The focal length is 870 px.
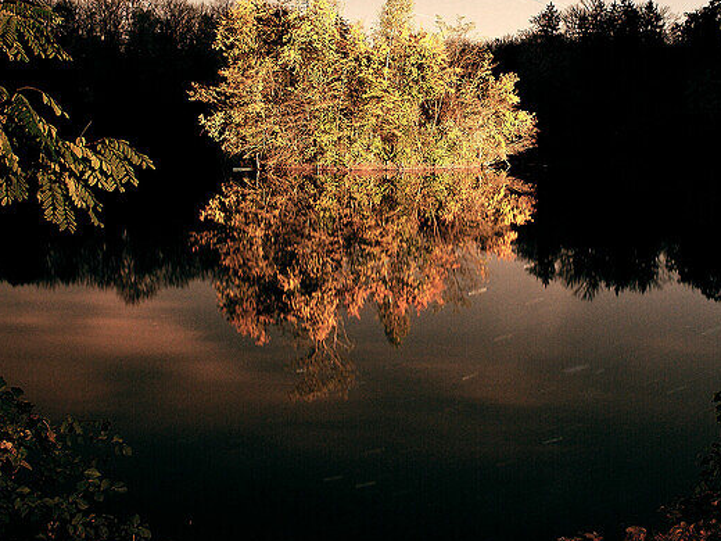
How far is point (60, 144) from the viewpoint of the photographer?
6.19 meters

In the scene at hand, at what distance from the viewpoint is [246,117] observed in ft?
177

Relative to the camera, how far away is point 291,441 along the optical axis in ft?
47.6

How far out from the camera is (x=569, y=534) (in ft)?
36.4

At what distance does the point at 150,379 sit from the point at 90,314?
24.4 feet

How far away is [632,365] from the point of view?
18.9 meters

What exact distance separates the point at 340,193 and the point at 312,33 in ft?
31.3

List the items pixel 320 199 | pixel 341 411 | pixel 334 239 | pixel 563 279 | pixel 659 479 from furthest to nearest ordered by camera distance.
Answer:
1. pixel 320 199
2. pixel 334 239
3. pixel 563 279
4. pixel 341 411
5. pixel 659 479

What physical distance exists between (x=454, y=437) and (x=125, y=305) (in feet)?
46.3

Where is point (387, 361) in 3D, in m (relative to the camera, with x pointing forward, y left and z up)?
(19.12, -0.60, -1.94)

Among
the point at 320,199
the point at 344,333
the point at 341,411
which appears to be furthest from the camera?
the point at 320,199

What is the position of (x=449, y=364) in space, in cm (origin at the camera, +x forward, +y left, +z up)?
(1903, -194, -199)

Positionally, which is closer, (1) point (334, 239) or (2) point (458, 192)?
(1) point (334, 239)

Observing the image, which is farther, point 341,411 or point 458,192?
point 458,192

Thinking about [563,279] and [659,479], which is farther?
[563,279]

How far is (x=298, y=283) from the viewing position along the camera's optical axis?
1068 inches

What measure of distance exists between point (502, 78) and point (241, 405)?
146 ft

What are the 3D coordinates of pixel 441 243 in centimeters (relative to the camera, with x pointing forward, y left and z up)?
(3537, -331, 114)

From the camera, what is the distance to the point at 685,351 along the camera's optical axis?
64.8ft

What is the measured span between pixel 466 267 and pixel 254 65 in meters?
27.1

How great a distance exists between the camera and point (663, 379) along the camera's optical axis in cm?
1769

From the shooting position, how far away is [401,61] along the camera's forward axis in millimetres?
52878

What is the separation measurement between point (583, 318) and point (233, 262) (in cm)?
1345
